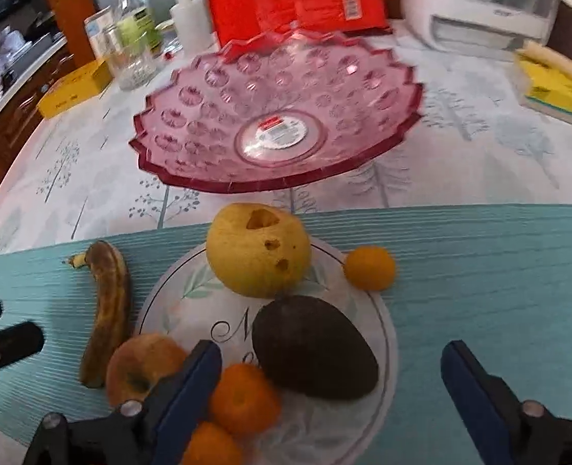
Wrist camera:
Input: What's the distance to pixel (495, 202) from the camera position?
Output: Depth: 0.245 m.
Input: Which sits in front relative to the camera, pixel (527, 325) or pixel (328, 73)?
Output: That would be pixel (527, 325).
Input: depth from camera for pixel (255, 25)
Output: 0.403 m from the camera.
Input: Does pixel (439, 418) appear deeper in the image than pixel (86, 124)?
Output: No.
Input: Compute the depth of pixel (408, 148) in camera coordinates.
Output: It's roughly 0.294 m from the lens.
